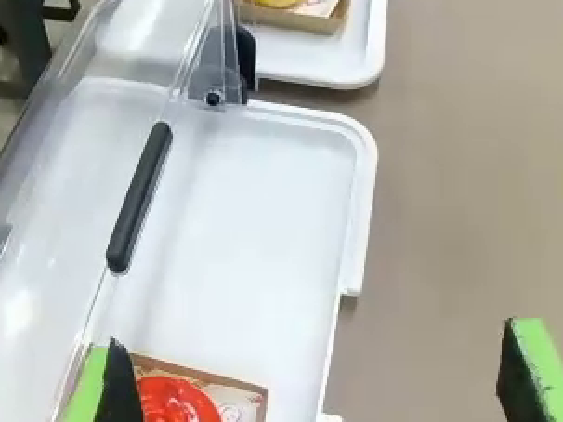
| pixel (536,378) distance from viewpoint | 11.6 centimetres |
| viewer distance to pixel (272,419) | 48.4 centimetres |
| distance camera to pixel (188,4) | 49.8 centimetres |
